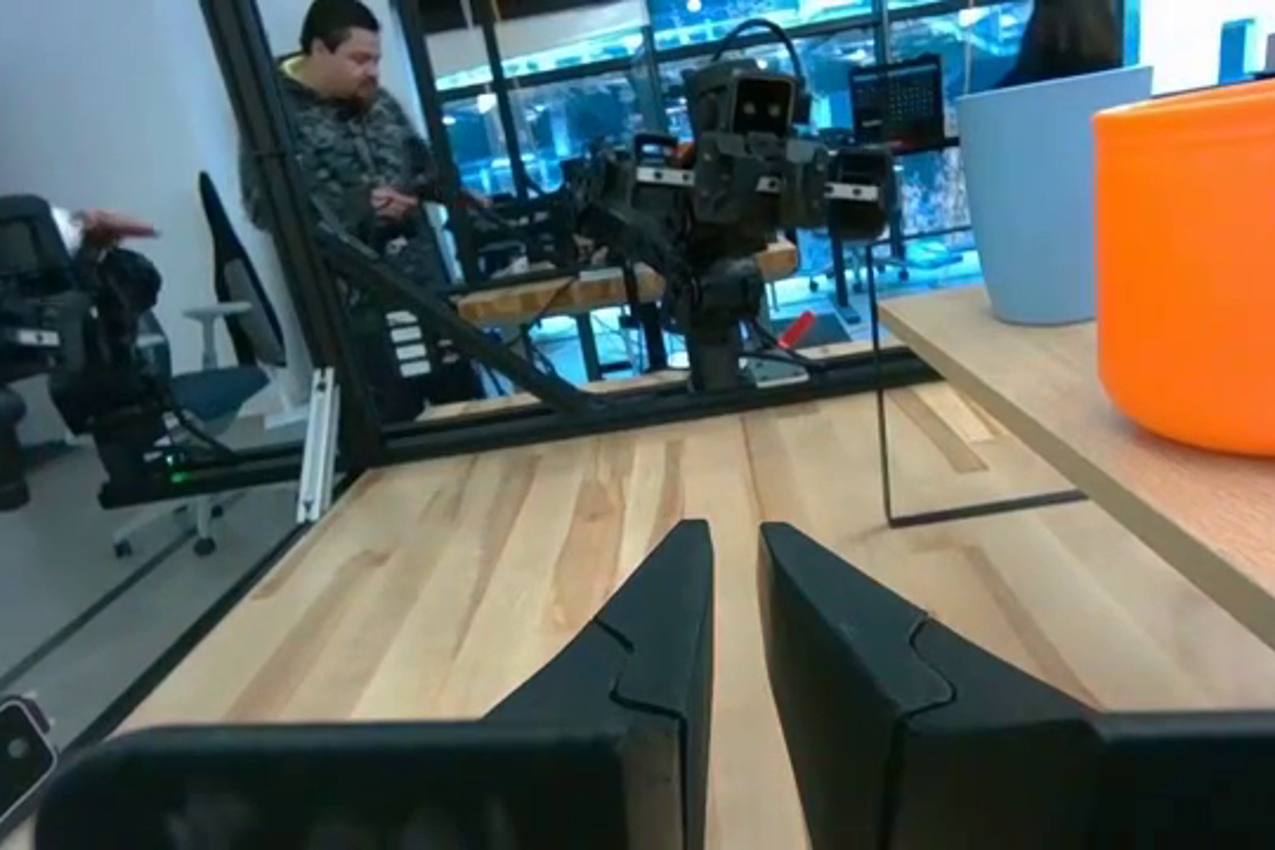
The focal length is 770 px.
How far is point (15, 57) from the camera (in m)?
3.265
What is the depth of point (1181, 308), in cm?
19.0
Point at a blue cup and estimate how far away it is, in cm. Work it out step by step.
Pixel: (1025, 126)
Edge pixels: (1051, 80), (1088, 320)
Size in the image = sqrt((1088 - 1051)**2 + (320 - 80)**2) = 243 px
True size ~ 10.3 cm
Depth = focal length * true size / size in the image = 770 * 10.3 / 243 = 32.6 cm
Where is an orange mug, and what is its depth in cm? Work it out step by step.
Pixel: (1266, 178)
Edge pixels: (1265, 84), (1272, 455)
Size in the image = sqrt((1272 - 1265)**2 + (455 - 84)**2) = 371 px
True size ~ 8.8 cm
Depth = focal length * true size / size in the image = 770 * 8.8 / 371 = 18.3 cm
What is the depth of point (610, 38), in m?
4.292
